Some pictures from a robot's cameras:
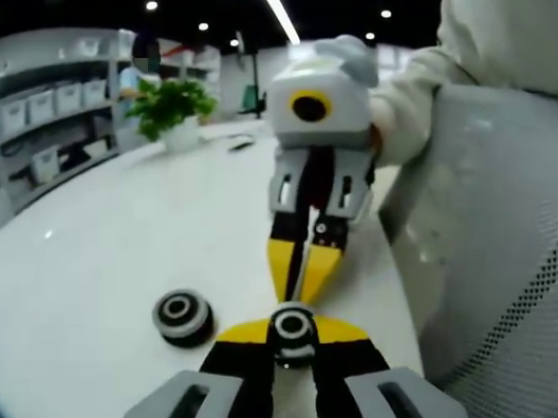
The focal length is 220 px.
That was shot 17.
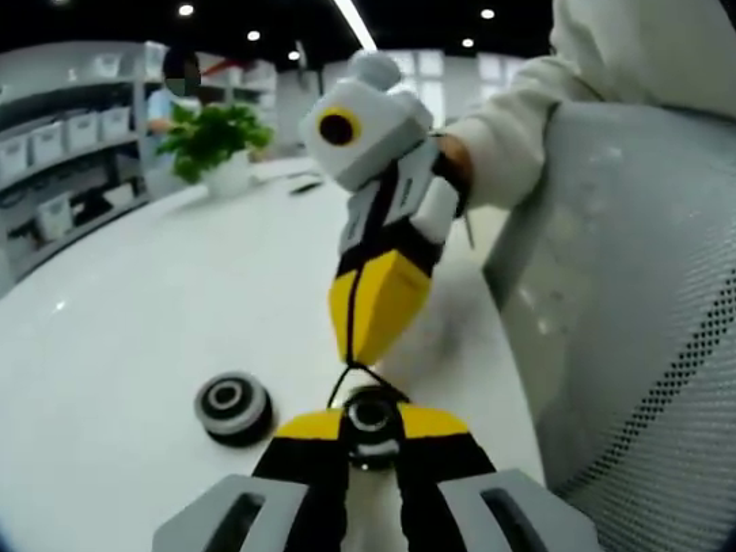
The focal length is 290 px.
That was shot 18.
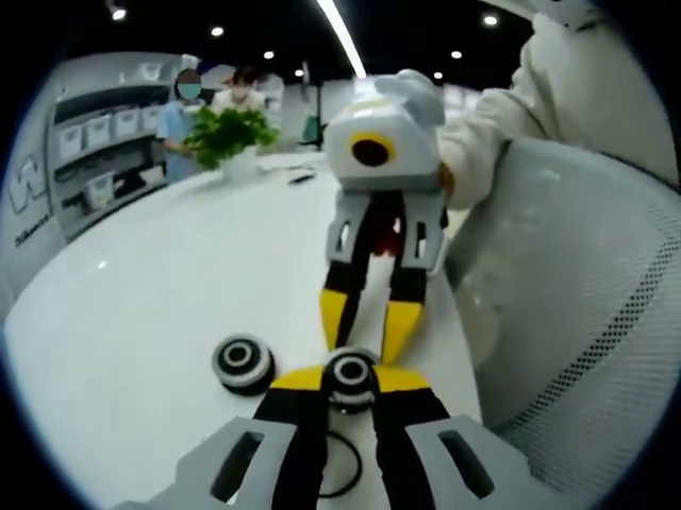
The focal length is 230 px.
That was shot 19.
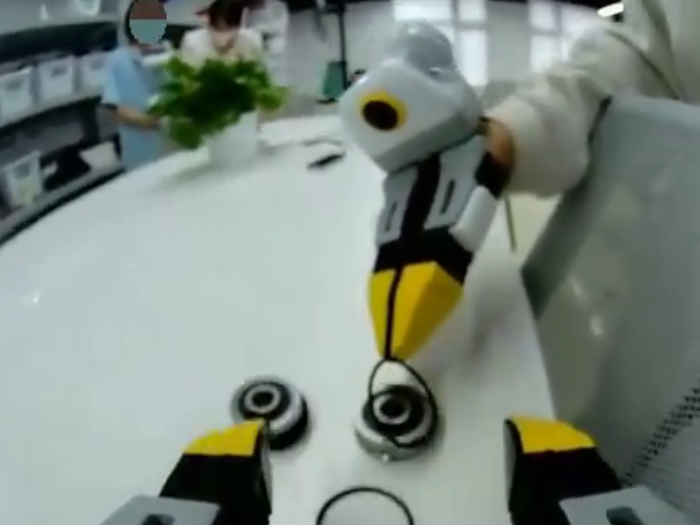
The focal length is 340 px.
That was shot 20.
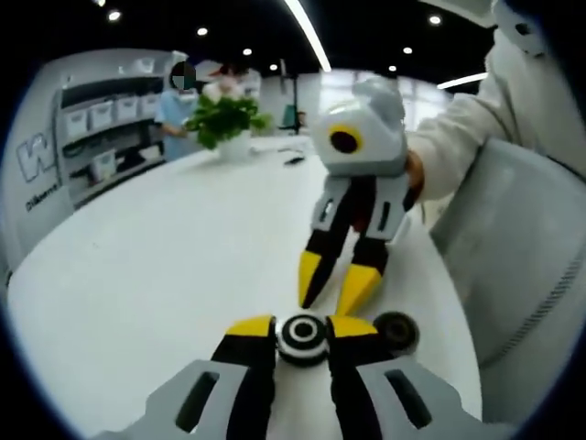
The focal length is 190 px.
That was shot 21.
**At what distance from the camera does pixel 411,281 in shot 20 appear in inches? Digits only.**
6.5

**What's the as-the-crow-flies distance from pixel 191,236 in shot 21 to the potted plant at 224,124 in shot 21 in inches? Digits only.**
21.9

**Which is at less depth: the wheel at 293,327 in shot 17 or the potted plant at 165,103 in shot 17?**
wheel

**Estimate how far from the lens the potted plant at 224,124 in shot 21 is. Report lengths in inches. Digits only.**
24.9

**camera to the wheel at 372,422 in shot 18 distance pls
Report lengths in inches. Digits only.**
4.6

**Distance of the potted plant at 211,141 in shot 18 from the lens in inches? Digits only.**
24.8

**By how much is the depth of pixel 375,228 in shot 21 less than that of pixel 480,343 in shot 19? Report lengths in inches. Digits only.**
1.7

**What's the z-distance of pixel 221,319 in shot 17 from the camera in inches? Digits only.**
5.7

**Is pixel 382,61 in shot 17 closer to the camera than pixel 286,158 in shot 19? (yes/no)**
no

